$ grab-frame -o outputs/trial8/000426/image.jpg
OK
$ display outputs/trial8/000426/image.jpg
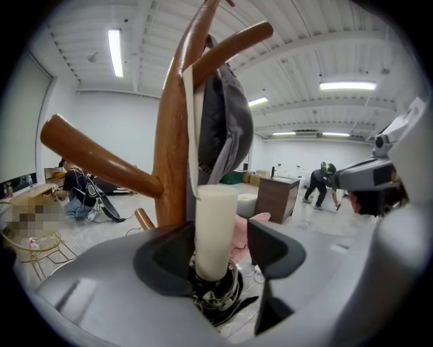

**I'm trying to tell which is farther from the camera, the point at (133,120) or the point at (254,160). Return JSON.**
{"answer": "point at (254,160)"}

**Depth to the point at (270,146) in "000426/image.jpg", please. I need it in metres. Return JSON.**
{"answer_m": 5.58}

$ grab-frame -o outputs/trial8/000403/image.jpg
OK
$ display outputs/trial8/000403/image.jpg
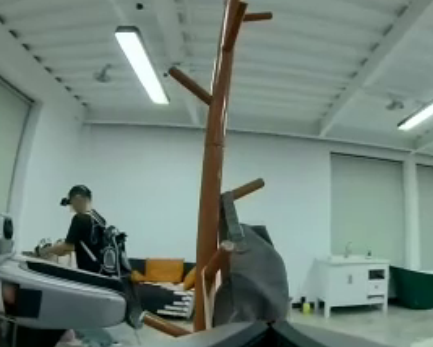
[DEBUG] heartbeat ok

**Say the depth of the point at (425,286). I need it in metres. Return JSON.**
{"answer_m": 2.48}

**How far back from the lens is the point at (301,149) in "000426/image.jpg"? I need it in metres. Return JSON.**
{"answer_m": 4.35}

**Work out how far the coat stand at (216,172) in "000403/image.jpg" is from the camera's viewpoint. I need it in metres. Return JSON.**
{"answer_m": 0.39}

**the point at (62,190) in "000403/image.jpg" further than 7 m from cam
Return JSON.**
{"answer": false}

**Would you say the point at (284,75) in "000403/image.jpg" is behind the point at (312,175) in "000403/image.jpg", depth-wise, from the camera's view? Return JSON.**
{"answer": false}

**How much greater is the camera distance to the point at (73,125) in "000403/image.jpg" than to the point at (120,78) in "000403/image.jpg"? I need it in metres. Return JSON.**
{"answer_m": 0.60}

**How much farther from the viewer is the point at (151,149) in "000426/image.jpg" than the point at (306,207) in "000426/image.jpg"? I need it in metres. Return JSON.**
{"answer_m": 0.46}

